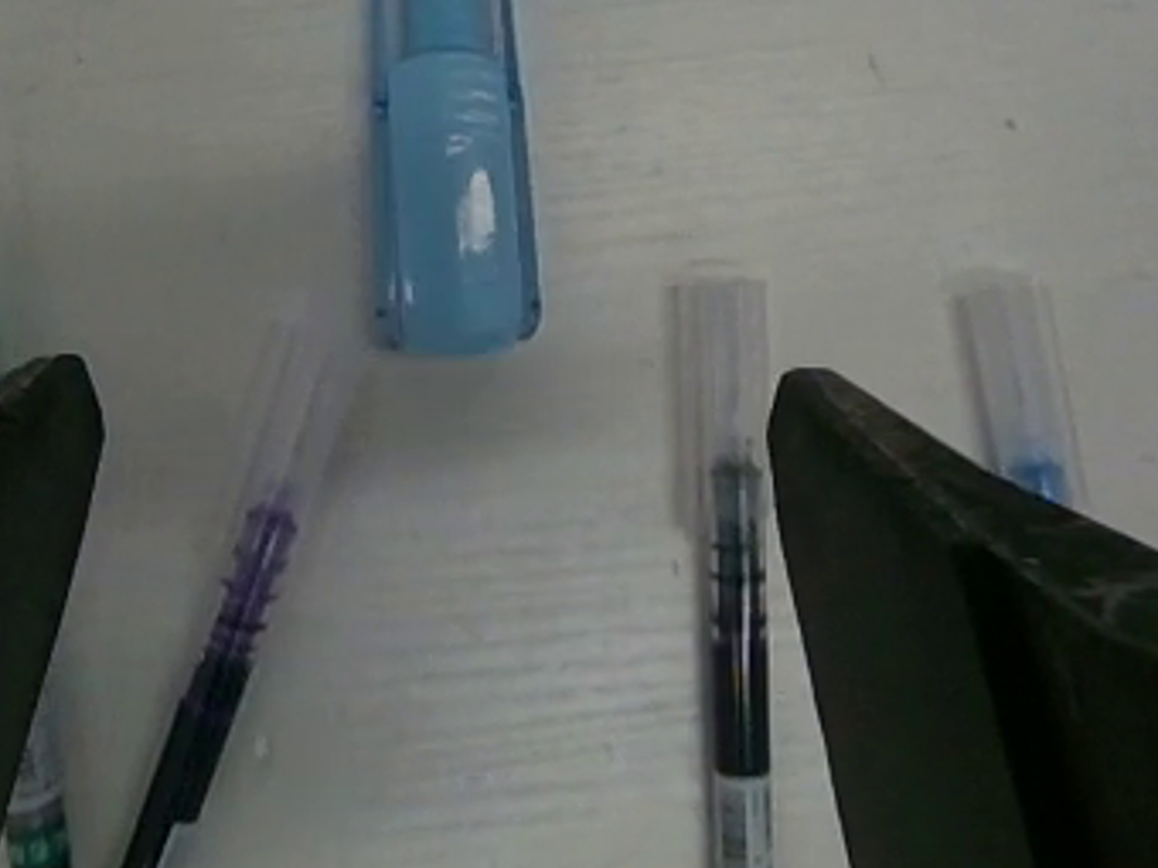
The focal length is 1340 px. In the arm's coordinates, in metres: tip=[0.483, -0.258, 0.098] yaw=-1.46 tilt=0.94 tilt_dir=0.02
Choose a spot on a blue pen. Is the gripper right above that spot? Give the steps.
Blue pen: at (1003, 314)
Going straight down, the gripper lands at: (390, 364)
Offset right in the picture ≈ 0.109 m
Offset up in the picture ≈ 0.008 m
Picture right, in the arm's axes = (cos(yaw), sin(yaw)) = (cos(-1.46), sin(-1.46)) = (0.111, -0.994)
Picture up, in the arm's axes = (-sin(yaw), cos(yaw)) = (0.994, 0.111)
Move = offset right × picture right + offset up × picture up = 0.109 × (0.111, -0.994) + 0.008 × (0.994, 0.111) = (0.020, -0.107) m
Target = tip + move = (0.483, -0.258) + (0.020, -0.107) = (0.503, -0.365) m
Distance to move = √(0.020² + (-0.107)²) = 0.109 m
Lined up (within 0.02 m)? 0.109 ≥ 0.02, so no
